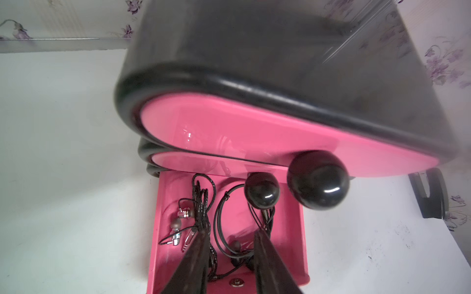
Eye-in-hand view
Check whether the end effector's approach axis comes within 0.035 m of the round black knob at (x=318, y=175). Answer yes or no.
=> no
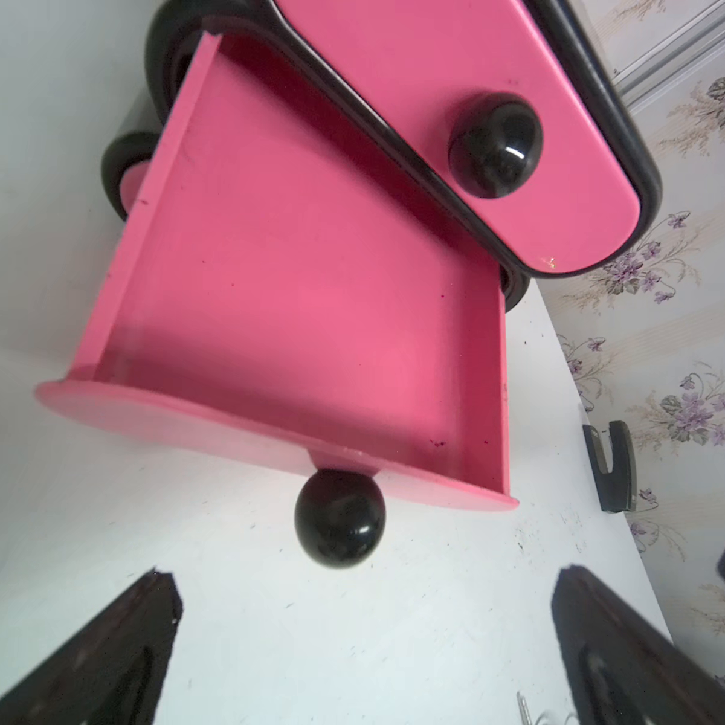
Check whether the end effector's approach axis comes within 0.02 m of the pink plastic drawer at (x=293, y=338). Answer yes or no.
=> no
